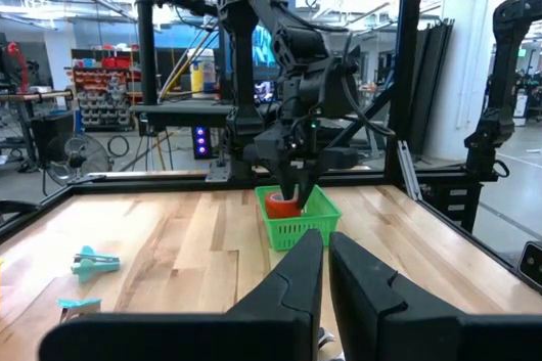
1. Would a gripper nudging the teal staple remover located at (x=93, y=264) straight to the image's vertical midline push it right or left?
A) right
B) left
A
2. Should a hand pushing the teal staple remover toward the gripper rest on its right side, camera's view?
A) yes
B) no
B
